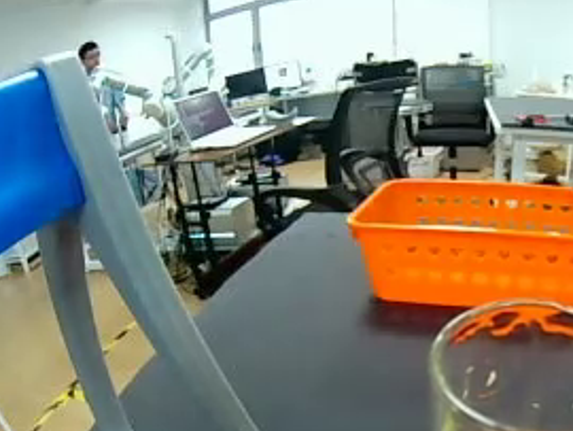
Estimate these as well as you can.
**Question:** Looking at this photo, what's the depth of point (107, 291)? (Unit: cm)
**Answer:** 272.3 cm

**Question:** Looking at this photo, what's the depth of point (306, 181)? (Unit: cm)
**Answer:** 401.0 cm

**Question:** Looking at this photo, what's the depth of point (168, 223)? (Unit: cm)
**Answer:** 307.6 cm

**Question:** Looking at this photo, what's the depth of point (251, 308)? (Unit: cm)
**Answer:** 48.3 cm

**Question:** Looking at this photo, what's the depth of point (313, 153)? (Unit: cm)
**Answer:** 521.2 cm

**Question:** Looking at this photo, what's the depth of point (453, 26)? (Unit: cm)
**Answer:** 453.5 cm

